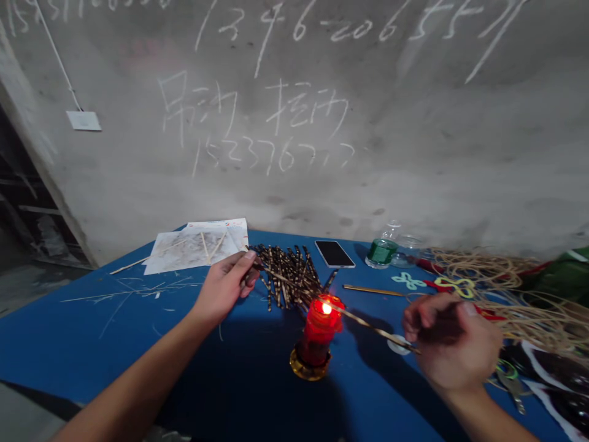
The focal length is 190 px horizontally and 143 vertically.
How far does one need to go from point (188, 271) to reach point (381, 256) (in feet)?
1.633

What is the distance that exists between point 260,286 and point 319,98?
2.183 ft

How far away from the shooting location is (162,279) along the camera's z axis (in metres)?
0.414

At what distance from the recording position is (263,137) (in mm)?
600

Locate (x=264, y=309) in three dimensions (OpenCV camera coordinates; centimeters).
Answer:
(-6.1, 22.7, 36.9)

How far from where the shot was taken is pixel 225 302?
0.772 feet

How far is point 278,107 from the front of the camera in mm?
551

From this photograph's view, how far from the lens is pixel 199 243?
1.949 ft

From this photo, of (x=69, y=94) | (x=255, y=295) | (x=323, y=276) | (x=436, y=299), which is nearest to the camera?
(x=436, y=299)

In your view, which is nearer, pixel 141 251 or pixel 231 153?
pixel 141 251

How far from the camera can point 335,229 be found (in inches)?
29.54

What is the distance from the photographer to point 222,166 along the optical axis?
0.663 metres

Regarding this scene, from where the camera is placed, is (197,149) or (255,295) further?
(197,149)

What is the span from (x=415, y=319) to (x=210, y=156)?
2.443 ft

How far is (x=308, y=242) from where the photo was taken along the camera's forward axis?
679 mm

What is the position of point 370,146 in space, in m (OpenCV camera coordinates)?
(0.221, -0.293, 0.589)

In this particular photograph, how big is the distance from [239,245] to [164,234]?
28.1 centimetres

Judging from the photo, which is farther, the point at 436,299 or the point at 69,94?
the point at 69,94

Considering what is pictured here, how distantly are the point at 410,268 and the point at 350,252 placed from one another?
0.165m

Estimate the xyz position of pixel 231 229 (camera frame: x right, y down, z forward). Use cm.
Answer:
(-25.0, 4.4, 73.1)

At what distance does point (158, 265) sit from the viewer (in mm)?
461

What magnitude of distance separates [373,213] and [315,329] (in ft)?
1.908

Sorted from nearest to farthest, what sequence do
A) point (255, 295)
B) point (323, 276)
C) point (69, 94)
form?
point (255, 295)
point (323, 276)
point (69, 94)
